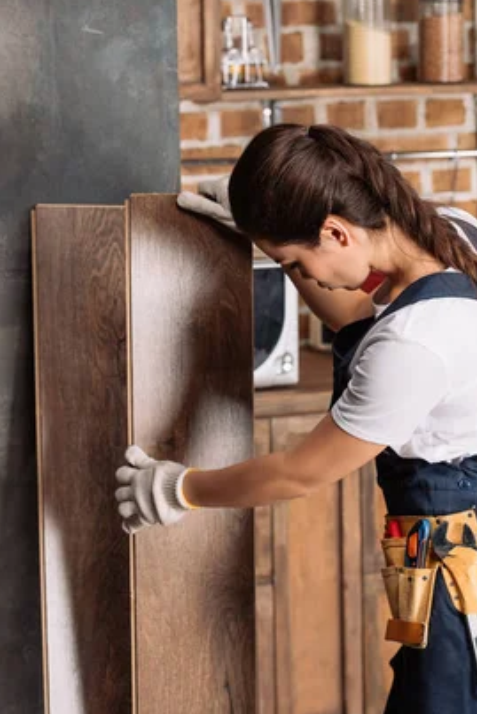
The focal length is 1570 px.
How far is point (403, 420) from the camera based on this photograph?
2034 millimetres

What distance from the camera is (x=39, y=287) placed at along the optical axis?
2366 millimetres

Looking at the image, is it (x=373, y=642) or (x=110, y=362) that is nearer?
(x=110, y=362)

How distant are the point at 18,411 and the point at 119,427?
0.53 ft

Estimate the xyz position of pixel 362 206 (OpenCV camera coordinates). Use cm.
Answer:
(17, -20, 209)

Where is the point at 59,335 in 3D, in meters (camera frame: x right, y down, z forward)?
(-0.27, -0.03, 2.39)

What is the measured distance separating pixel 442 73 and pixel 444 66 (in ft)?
0.06

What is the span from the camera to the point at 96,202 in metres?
2.40

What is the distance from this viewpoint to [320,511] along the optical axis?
350 centimetres

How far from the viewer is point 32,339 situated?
7.88 ft

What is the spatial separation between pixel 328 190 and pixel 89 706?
95cm

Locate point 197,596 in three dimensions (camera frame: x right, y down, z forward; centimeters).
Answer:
(-6, 37, 242)

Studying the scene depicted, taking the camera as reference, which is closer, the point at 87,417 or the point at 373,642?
the point at 87,417

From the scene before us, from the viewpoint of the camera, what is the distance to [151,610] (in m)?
2.39

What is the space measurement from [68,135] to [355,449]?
68 centimetres

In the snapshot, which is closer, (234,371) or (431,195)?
(234,371)

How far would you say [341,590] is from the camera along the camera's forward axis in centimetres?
353

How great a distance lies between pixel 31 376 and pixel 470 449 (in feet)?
2.25

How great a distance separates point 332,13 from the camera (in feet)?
12.7

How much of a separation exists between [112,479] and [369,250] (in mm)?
606

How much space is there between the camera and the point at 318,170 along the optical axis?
205 cm
